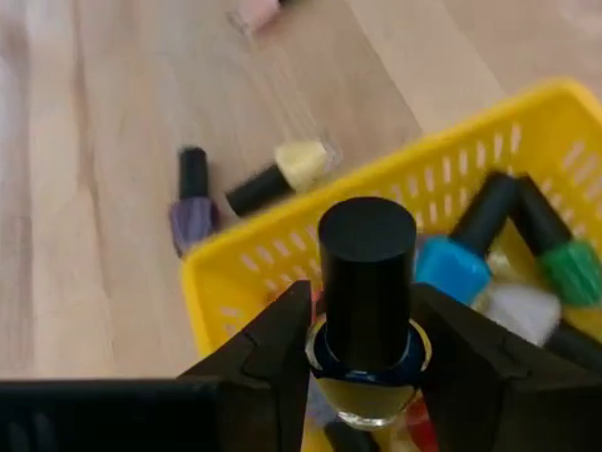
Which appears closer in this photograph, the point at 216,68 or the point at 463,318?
the point at 463,318

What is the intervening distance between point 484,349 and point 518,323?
0.091 meters

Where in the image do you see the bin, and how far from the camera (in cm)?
[542, 163], 15.1 cm

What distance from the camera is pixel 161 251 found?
221mm

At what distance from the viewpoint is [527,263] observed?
0.162m

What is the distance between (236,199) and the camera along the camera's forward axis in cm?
20.4

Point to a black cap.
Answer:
(368, 295)

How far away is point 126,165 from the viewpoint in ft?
0.827

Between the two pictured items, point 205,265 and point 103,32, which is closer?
point 205,265

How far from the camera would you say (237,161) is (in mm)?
230

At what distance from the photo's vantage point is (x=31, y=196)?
26.4cm

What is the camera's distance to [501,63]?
0.678 ft

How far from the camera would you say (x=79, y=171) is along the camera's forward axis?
261mm

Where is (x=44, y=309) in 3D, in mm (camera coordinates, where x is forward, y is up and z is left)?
(228, -46, 141)

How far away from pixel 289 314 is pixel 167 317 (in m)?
0.142

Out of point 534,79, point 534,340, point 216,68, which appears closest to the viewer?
point 534,340

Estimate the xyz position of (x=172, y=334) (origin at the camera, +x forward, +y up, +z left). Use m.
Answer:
(0.200, -0.053, 0.063)

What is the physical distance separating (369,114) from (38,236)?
20.9 cm
